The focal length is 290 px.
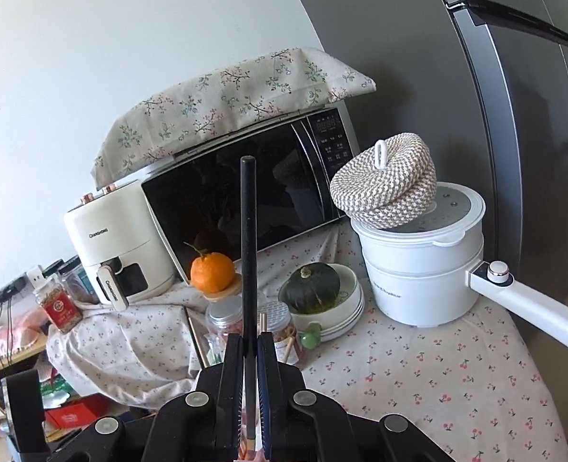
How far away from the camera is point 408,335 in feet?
1.46

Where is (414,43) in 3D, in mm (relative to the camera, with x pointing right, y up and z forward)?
(279, 394, 477)

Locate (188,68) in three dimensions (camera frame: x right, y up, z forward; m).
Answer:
(-0.276, 0.513, 0.777)

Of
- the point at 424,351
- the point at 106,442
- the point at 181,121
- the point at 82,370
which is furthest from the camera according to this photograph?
the point at 82,370

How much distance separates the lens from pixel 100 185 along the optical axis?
0.46 m

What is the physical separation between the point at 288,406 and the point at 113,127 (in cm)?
57.5

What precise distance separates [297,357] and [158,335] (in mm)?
376

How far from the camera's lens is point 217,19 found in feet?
2.45

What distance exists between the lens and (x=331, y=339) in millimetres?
496

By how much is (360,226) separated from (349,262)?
0.964ft

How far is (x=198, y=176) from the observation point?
565 mm

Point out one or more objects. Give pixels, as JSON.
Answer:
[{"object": "black chopstick", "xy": [248, 236]}]

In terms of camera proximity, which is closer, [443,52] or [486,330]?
[486,330]

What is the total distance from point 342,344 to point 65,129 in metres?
1.00

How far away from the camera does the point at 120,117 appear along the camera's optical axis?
0.48 m

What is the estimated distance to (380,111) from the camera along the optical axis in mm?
724

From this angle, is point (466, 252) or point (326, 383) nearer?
point (466, 252)

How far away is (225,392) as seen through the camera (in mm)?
73
